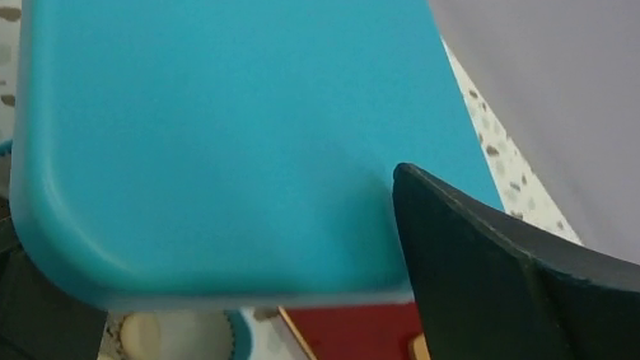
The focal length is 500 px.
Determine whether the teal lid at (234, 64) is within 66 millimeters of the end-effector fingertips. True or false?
True
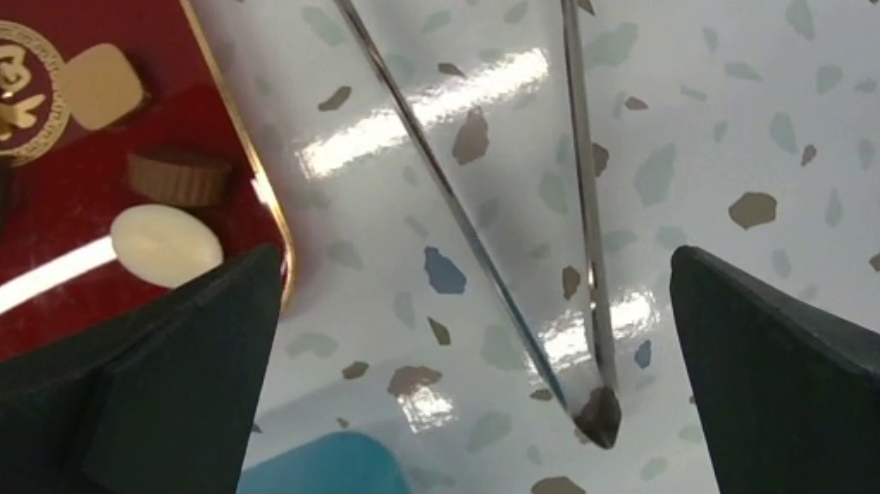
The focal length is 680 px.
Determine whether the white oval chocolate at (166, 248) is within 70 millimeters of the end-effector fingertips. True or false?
False
